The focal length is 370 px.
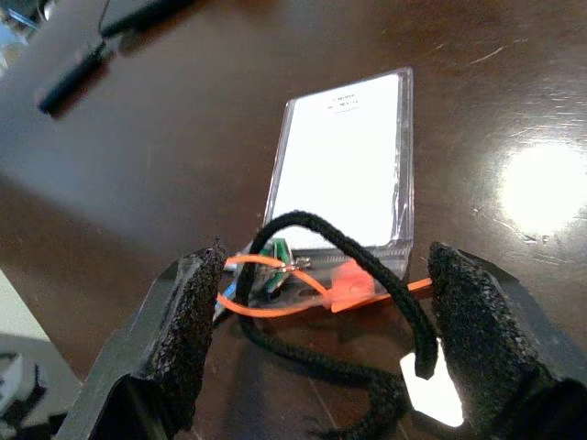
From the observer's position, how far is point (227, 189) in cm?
20.3

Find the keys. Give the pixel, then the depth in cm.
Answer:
[274,275], 14.5 cm

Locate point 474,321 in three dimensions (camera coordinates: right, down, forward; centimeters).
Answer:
(4.0, 2.4, 8.2)

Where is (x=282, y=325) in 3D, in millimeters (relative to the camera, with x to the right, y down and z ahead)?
(-4, 41, 137)

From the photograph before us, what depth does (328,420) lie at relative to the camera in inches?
4.41

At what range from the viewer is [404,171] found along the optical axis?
149 millimetres

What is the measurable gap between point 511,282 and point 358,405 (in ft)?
0.19

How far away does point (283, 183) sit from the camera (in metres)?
0.18

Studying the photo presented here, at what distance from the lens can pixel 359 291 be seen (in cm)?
12.8

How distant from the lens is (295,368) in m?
0.13

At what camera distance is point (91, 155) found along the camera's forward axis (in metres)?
0.32

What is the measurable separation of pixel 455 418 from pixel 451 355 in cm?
1.8

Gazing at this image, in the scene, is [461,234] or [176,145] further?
[176,145]

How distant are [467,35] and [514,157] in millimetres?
82

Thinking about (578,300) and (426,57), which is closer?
(578,300)

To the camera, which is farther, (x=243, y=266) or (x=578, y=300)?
(x=243, y=266)

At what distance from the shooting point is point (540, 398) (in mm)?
65

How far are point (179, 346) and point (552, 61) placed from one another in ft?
0.56
